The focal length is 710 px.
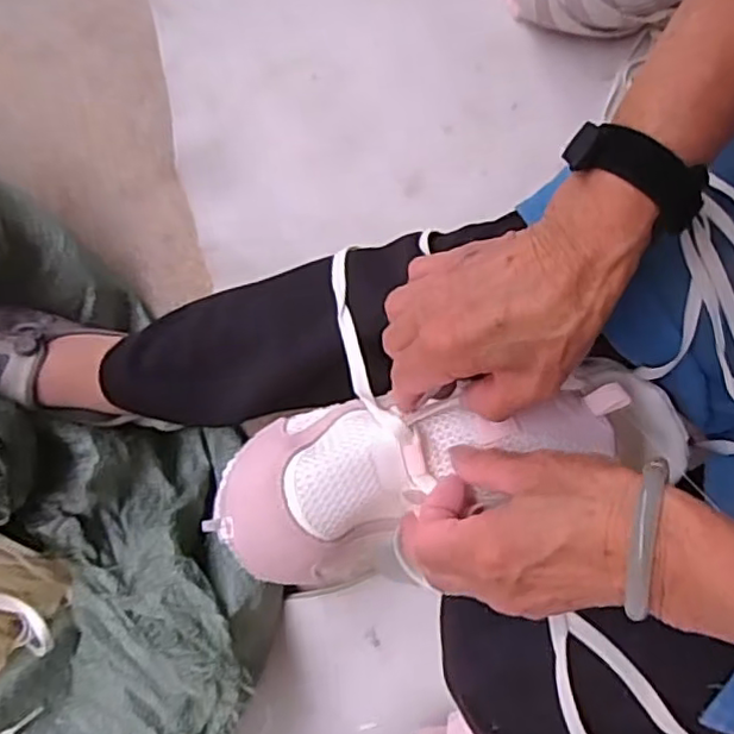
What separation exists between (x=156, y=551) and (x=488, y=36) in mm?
637

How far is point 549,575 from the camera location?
288mm

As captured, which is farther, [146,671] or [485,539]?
[146,671]

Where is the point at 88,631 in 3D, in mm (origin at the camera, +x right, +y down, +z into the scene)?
(-205, 205, 664)

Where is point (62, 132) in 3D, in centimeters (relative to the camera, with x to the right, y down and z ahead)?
(-31.0, -25.7, 84.6)

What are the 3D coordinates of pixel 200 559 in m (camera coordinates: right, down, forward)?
(-0.129, 0.161, 0.684)

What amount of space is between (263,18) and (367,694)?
2.370ft

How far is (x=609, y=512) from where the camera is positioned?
279mm

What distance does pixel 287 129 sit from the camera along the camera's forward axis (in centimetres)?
81.4

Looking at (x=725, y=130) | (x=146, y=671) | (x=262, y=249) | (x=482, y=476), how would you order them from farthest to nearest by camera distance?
(x=262, y=249), (x=146, y=671), (x=482, y=476), (x=725, y=130)

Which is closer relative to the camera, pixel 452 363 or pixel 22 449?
pixel 452 363

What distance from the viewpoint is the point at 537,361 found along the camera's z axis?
300mm

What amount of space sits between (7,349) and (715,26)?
0.592 meters

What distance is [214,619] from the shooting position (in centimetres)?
64.4

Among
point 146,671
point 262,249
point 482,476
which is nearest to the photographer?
point 482,476

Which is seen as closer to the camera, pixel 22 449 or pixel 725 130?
pixel 725 130

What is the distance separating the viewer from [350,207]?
0.769 metres

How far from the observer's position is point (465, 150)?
773 millimetres

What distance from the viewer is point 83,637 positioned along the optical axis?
666 mm

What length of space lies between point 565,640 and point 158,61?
76.5cm

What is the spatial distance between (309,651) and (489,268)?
48.9cm

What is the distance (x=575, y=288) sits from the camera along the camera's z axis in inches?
11.15

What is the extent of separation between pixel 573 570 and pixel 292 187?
23.45 inches
